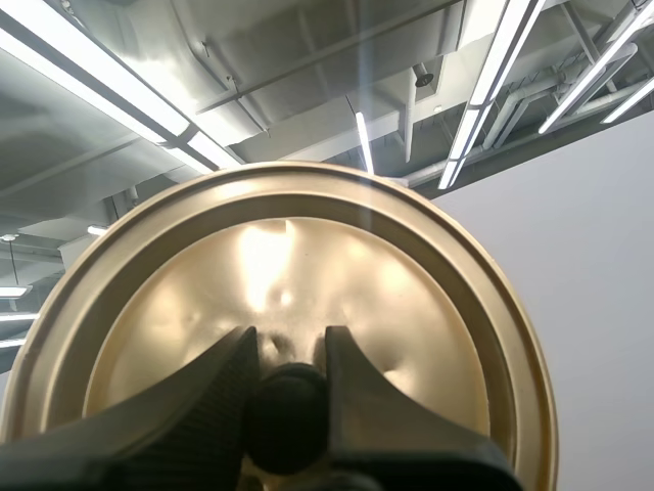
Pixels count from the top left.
Between point column 17, row 134 and point column 593, row 179, the greater distance from the camera belongs to point column 17, row 134.
The 3D distance between point column 470, row 48 and point column 410, row 64 comes to 70 centimetres.
In the real scene, point column 451, row 243 and point column 545, row 19 are separated by 355 centimetres, point to point.
Of point column 470, row 48 and point column 410, row 64, nearest the camera position is point column 410, row 64.
